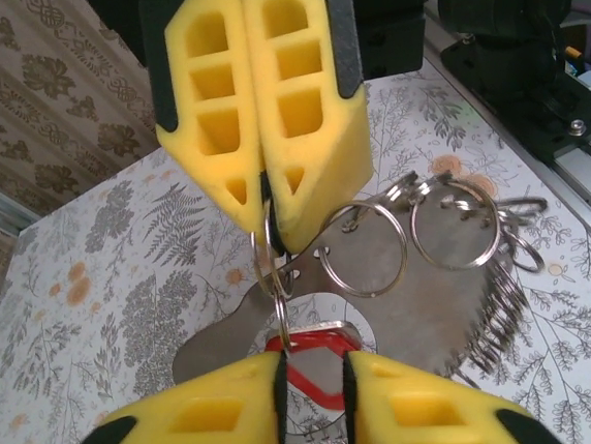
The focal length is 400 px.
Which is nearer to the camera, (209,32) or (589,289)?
(209,32)

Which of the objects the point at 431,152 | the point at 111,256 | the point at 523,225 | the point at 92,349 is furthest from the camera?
the point at 111,256

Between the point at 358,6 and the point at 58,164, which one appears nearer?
the point at 358,6

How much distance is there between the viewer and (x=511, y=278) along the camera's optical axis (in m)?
0.30

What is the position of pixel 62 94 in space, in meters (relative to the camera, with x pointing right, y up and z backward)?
(-0.355, 0.194, -0.620)

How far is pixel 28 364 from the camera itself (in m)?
0.50

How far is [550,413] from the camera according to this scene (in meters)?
0.24

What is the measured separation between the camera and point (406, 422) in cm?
7.3

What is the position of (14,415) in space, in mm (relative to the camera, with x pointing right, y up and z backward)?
(-321, -221, -465)

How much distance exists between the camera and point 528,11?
0.29m

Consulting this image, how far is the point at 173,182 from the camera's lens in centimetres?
58.1

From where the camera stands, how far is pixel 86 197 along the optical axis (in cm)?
67.5

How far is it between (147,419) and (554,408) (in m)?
0.27

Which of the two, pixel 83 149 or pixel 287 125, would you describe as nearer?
pixel 287 125

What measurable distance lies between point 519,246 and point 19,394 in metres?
0.56

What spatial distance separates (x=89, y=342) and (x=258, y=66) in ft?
1.58

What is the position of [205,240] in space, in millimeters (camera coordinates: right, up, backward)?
(-107, -22, -481)

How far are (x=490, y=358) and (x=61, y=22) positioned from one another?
64.2 cm

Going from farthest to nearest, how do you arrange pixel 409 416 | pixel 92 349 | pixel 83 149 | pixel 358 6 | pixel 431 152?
pixel 83 149
pixel 92 349
pixel 431 152
pixel 358 6
pixel 409 416

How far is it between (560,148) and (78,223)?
0.65 metres

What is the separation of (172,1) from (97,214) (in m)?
0.60

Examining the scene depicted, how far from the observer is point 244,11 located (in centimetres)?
9.5

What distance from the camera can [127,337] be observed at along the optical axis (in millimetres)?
452
